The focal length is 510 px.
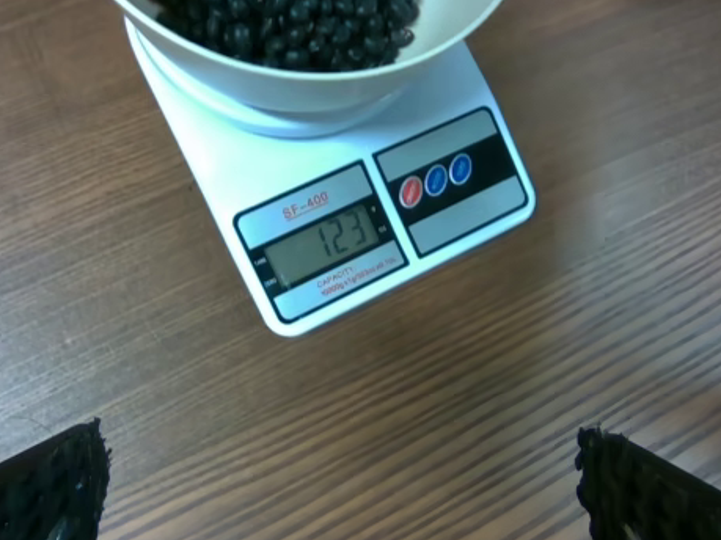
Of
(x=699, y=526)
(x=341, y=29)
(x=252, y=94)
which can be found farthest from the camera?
(x=341, y=29)

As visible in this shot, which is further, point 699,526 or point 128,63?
point 128,63

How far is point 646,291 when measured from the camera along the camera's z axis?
0.950 feet

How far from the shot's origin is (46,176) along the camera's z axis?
0.782 feet

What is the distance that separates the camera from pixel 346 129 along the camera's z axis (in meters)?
0.242

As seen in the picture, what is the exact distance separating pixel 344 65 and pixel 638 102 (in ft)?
0.633

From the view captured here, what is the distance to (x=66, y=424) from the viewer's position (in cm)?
22.7

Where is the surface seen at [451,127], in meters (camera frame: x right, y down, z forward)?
(0.045, -0.071, 0.255)

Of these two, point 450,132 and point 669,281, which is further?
point 669,281

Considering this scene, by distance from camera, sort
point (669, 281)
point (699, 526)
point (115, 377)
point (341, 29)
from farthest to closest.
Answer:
1. point (669, 281)
2. point (115, 377)
3. point (341, 29)
4. point (699, 526)

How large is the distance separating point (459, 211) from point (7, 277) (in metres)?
0.215

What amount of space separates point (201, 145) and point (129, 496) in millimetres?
164

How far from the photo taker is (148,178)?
0.247 m

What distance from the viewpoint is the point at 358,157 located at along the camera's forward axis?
24.4 cm

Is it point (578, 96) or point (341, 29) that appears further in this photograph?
point (578, 96)

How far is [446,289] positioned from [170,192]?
0.484 ft

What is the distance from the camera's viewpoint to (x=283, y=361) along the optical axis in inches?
9.78

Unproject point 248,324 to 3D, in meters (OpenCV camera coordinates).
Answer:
(-0.054, 0.026, 0.247)

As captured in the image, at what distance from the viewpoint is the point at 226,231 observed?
23.1 cm

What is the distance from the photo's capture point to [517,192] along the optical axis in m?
0.262

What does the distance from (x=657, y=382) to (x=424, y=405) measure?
0.446 ft

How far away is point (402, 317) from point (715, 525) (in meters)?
0.199

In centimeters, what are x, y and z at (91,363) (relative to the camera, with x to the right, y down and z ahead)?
(-12.4, 4.3, 23.2)
